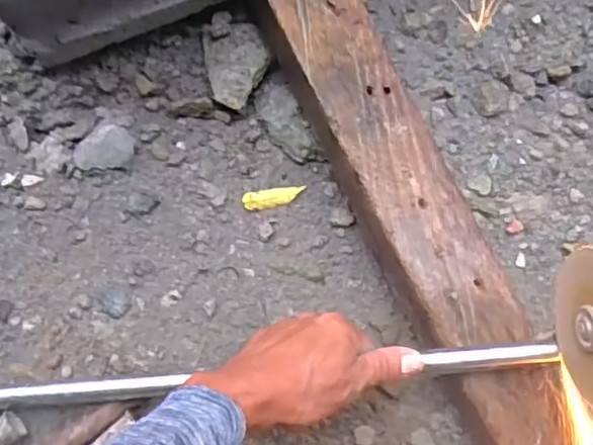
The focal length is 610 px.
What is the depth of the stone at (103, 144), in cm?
53.8
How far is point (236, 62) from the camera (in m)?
0.555
